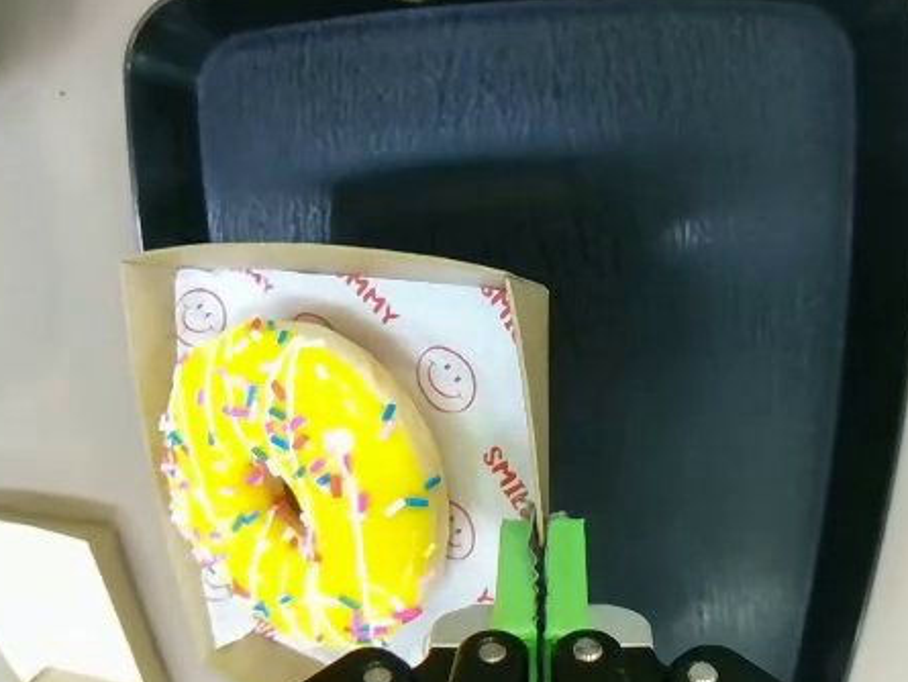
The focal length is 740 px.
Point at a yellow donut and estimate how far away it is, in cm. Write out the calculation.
Location: (303, 464)
Edge pixels: (192, 354), (420, 597)
Apparent span = sqrt((420 - 192)^2 + (597 - 354)^2) = 333 px
Real span: about 8.0 cm
Depth = focal length * real span / apparent span = 740 * 8.0 / 333 = 17.8 cm
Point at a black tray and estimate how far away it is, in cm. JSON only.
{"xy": [682, 143], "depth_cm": 25.1}
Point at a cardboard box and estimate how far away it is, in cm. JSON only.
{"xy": [262, 664], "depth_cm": 19.6}
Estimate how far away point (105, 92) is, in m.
0.268
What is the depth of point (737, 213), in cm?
25.6
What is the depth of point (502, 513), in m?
0.167
